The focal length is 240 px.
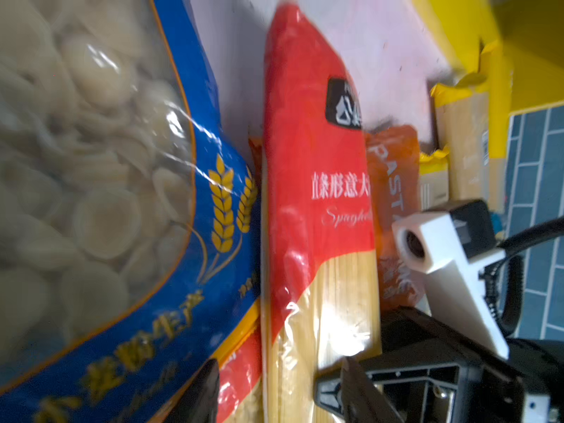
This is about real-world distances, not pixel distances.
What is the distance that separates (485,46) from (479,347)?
43.1cm

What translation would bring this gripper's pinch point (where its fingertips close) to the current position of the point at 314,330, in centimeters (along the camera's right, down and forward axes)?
(1.8, -0.4, 2.2)

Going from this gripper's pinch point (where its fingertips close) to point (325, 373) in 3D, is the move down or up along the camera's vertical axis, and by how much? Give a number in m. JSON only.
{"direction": "down", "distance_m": 0.019}

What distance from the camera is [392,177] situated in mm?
204

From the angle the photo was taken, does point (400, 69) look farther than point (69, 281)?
Yes

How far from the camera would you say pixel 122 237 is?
0.082 meters

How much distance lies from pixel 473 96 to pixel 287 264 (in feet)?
1.098

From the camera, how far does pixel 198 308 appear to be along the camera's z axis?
3.67 inches

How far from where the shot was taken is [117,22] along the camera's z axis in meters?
0.083

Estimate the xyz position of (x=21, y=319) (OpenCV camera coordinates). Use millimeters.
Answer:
(-73, 28, 63)

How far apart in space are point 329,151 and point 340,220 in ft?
0.103

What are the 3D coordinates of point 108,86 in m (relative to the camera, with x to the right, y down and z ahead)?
(-0.057, -0.038, 0.080)

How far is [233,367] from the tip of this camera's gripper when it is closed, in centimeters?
2.7

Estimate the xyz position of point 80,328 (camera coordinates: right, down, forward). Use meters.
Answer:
(-0.063, 0.034, 0.070)

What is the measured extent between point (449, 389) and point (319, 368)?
7.0cm

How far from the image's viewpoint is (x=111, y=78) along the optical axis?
0.264 ft

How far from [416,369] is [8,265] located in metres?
0.175

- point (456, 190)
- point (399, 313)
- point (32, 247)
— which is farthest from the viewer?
point (456, 190)

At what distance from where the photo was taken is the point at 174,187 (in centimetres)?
9.4

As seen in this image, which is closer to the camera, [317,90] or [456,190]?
[317,90]

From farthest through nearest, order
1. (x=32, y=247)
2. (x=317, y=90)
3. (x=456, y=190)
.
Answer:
(x=456, y=190) > (x=317, y=90) > (x=32, y=247)

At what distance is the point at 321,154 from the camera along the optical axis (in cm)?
11.2

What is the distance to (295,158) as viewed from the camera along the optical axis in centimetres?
10.6

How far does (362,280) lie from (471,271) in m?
0.058

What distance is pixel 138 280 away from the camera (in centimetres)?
8.3

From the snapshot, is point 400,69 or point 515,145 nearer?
point 400,69

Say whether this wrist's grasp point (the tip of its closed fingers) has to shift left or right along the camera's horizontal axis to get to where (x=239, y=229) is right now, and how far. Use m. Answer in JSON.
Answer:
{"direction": "left", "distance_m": 0.018}
